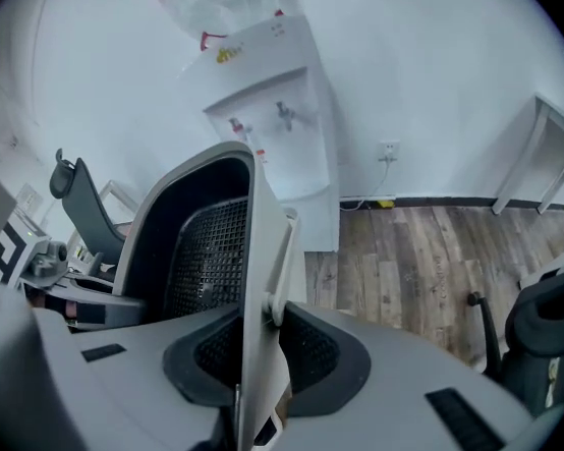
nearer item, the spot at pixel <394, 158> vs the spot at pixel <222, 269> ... the spot at pixel <222, 269>
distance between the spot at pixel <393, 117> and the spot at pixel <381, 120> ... 4.8 cm
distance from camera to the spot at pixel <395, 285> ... 58.0 cm
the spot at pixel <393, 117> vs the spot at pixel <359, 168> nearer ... the spot at pixel <393, 117>
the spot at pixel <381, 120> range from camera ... 45.8 cm
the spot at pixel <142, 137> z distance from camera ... 61.3 cm
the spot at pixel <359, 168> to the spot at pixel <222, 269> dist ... 72.2 cm
